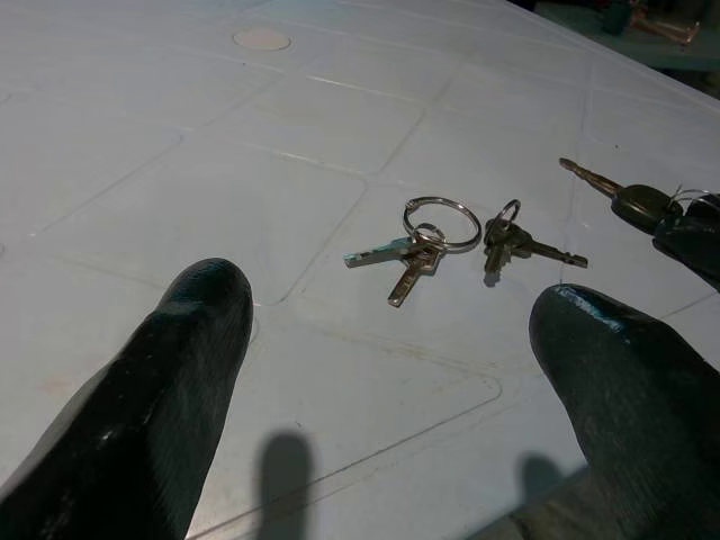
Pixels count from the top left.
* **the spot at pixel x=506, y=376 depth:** 0.180m
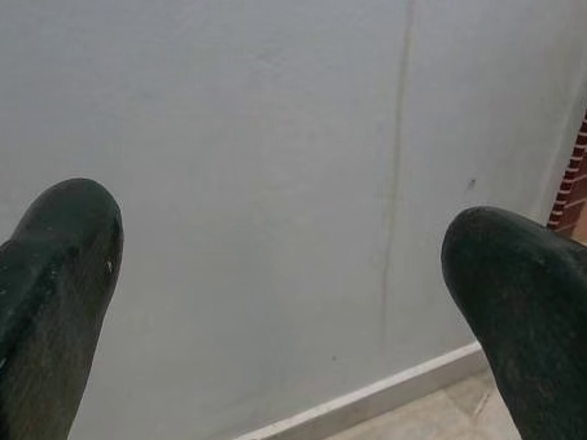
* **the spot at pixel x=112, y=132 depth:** 0.498m
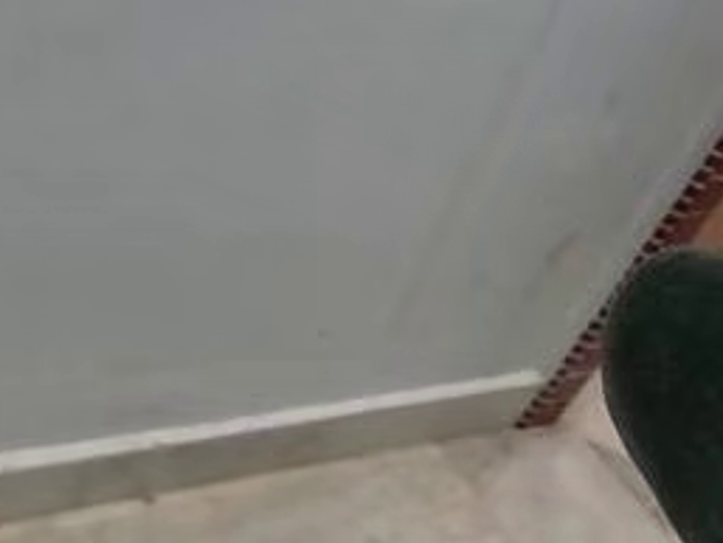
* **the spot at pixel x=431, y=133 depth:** 0.968m
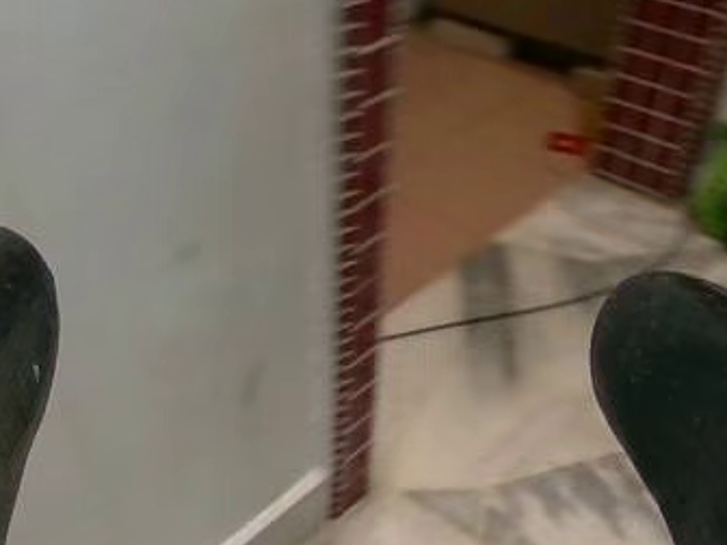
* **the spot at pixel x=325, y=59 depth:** 0.747m
